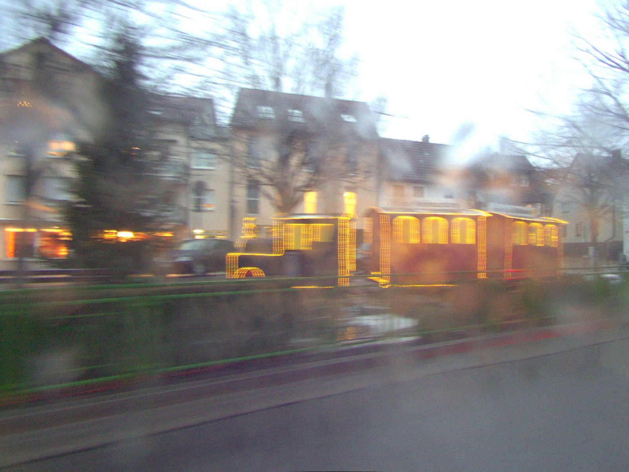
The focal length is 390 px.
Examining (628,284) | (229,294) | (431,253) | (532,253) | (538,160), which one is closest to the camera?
(229,294)

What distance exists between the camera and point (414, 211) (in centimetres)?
1021

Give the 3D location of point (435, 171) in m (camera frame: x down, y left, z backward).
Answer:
(-4.79, -9.38, -29.42)

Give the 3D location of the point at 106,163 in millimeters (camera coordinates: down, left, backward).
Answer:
(-1940, 5782, -11220)

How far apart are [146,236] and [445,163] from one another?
2538 centimetres

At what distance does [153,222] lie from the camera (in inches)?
487

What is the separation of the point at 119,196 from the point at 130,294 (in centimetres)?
824

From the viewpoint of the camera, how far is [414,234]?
1024cm

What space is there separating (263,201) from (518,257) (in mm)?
17720

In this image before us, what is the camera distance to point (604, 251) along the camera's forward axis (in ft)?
135

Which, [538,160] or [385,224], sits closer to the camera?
[385,224]

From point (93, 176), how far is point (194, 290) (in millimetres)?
8504

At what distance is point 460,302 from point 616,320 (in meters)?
3.40

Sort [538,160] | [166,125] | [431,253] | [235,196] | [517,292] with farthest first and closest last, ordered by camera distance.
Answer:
1. [235,196]
2. [538,160]
3. [431,253]
4. [517,292]
5. [166,125]

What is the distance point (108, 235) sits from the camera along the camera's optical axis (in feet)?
39.5

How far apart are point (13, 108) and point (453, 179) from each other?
27865mm

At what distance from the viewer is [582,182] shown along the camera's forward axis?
12238 mm

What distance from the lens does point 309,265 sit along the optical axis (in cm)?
999

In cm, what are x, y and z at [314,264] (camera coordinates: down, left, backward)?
(70, -2, -999)

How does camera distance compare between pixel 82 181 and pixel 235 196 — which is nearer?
pixel 82 181

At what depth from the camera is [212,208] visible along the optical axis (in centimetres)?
2701

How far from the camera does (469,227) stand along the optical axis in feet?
34.3

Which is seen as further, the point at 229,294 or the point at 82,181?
the point at 82,181
